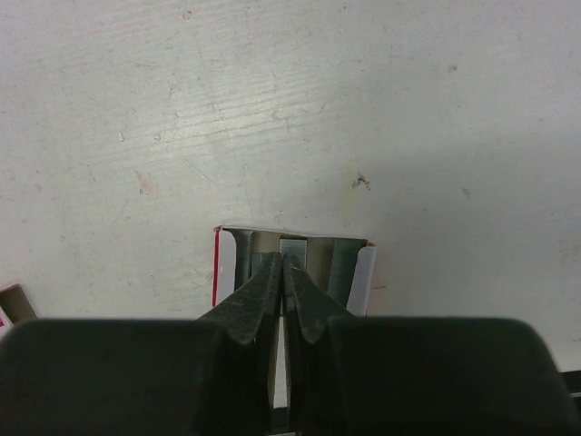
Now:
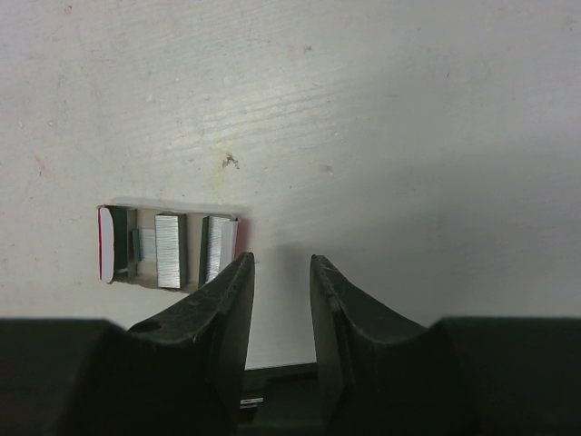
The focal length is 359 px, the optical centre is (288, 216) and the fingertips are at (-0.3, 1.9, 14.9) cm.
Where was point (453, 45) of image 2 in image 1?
out of view
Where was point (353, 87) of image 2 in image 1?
[499, 109]
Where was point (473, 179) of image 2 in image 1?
out of view
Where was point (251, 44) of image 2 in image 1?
[392, 60]
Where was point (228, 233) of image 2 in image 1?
[367, 260]
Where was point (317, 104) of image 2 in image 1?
[459, 125]
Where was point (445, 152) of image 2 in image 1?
out of view
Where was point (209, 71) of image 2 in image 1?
[344, 87]
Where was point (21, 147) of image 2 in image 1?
[120, 162]
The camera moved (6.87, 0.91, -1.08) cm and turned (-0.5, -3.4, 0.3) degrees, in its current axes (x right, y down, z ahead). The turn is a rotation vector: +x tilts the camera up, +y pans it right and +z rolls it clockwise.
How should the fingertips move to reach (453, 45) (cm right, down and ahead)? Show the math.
Same point in image 1: out of view, so can't triangulate
Estimated depth ≈ 14.5 cm
Right of the camera ≈ 6.8 cm
Down from the camera ≈ -7.0 cm
Offset = (right, down, depth) - fingertips = (6.8, -7.0, 14.5) - (-0.3, 1.9, 14.9) = (7.1, -8.9, -0.4) cm
Between the fingers? no
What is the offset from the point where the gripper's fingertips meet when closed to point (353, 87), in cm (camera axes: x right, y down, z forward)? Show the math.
Same point in image 1: (499, 109)
Lens distortion: small
With the camera's turn undone = (499, 109) rotated by (0.5, 3.4, -0.3) degrees = (529, 100)
Shift in x = 529 - 353 = 176 px
Pixels from centre = 529 - 288 = 241 px
Depth = (focal length * move right - pixels from centre * move ahead) / shift = (359 * 6.87 - 241 * (-1.08)) / 176 = (2466.33 - (-260.28)) / 176 = 2726.61 / 176 = 15.5 cm
Right of the camera = (x - centre x) * depth / focal length = (353 - 288) * 15.5 / 359 = 2.8 cm
Down from the camera = (y - centre y) * depth / focal length = (87 - 216) * 15.5 / 359 = -5.6 cm
Offset = (right, down, depth) - fingertips = (2.8, -5.6, 15.5) - (-0.3, 1.9, 14.9) = (3.1, -7.5, 0.6) cm
Between the fingers? no
